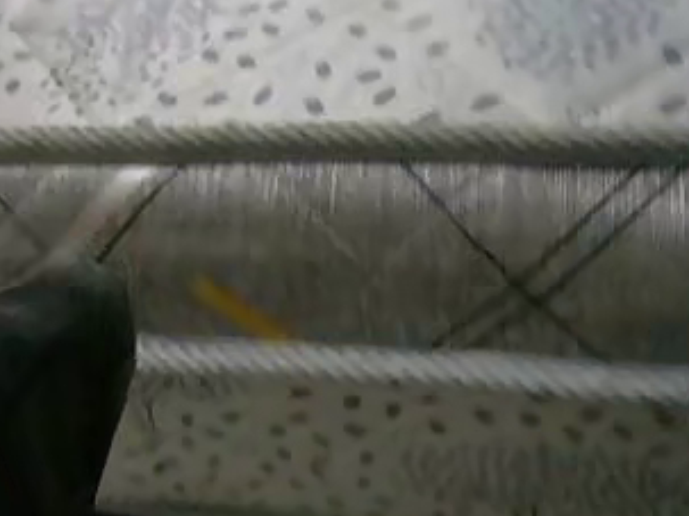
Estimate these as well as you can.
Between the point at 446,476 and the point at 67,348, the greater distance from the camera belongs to the point at 446,476.
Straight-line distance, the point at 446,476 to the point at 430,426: 3.7 centimetres.
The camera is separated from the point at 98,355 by 9.0 centimetres.
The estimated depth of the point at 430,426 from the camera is 30.2 centimetres.
